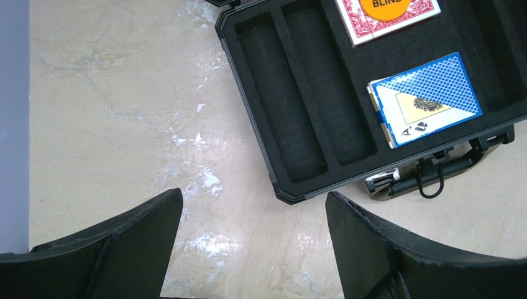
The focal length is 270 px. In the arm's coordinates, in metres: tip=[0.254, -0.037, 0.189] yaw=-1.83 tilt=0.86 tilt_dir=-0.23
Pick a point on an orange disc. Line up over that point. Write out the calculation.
Orange disc: at (384, 15)
Spot straight below the gripper: (264, 173)
Gap right in the picture ≈ 0.121 m
Gap up in the picture ≈ 0.161 m
Picture right, in the arm's axes = (cos(yaw), sin(yaw)) = (cos(-1.83), sin(-1.83)) = (-0.256, -0.967)
Picture up, in the arm's axes = (-sin(yaw), cos(yaw)) = (0.967, -0.256)
Move = gap right · picture right + gap up · picture up = 0.121 · (-0.256, -0.967) + 0.161 · (0.967, -0.256) = (0.125, -0.158) m
New position = tip + move = (0.254, -0.037) + (0.125, -0.158) = (0.379, -0.195) m
Length of the move = √(0.125² + (-0.158)²) = 0.201 m
Lined up already (within 0.02 m)? 0.201 ≥ 0.02, so no
